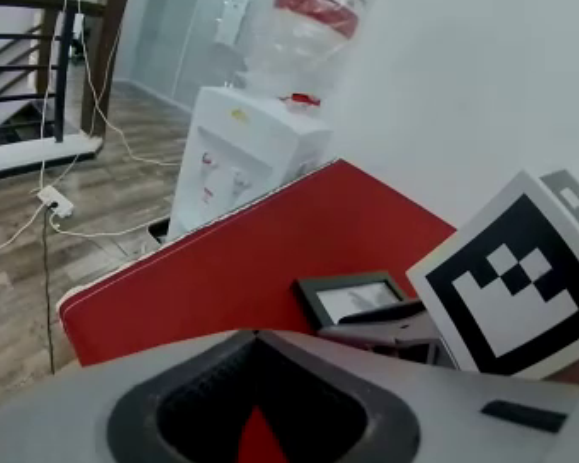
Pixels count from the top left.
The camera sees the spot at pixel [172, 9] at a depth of two hundred eighty-three centimetres.
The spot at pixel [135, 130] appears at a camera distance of two hundred fourteen centimetres.
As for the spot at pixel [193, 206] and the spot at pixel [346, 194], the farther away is the spot at pixel [193, 206].
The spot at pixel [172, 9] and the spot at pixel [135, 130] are two hundred fifty-one centimetres apart.
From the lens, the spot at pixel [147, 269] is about twenty centimetres away.
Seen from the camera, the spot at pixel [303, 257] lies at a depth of thirty-two centimetres.
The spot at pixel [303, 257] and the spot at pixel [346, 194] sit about twenty-nine centimetres from each other.
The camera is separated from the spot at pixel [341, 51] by fifty-one centimetres.
